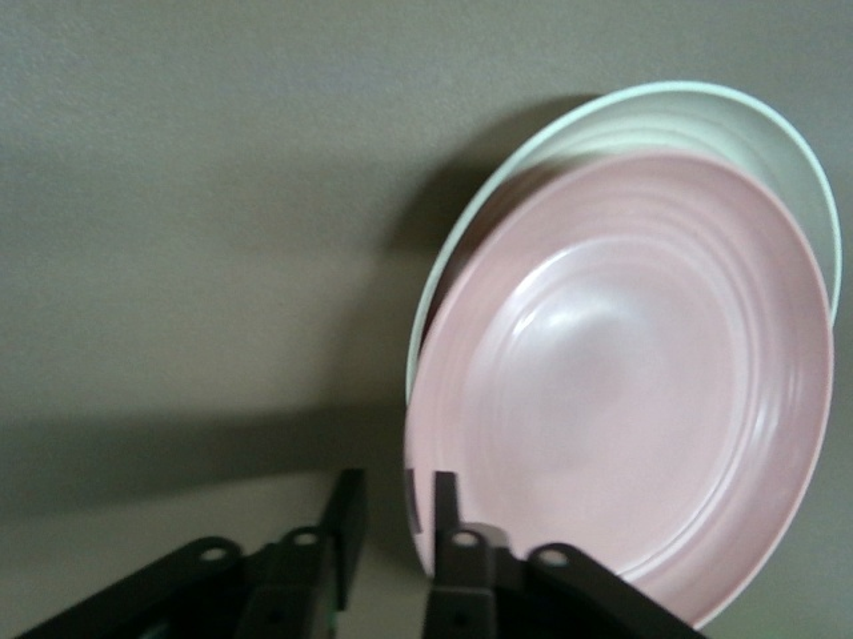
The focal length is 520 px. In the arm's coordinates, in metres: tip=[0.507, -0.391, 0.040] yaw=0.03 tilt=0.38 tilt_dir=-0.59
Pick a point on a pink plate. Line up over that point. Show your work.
Pink plate: pixel (623, 382)
Going straight down, the gripper lands at: (372, 456)
Gap right in the picture ~ 0.096 m
Gap up in the picture ~ 0.025 m
Picture right, in the arm's axes = (cos(yaw), sin(yaw)) = (cos(0.03), sin(0.03)) = (1.000, 0.030)
Picture up, in the arm's axes = (-sin(yaw), cos(yaw)) = (-0.030, 1.000)
Move = gap right * picture right + gap up * picture up = 0.096 * (1.000, 0.030) + 0.025 * (-0.030, 1.000) = (0.095, 0.028) m
Target = tip + move = (0.507, -0.391) + (0.095, 0.028) = (0.602, -0.363) m
Distance to move = sqrt(0.095**2 + 0.028**2) = 0.099 m
Lined up before the move (within 0.02 m)? 0.099 >= 0.02, so no
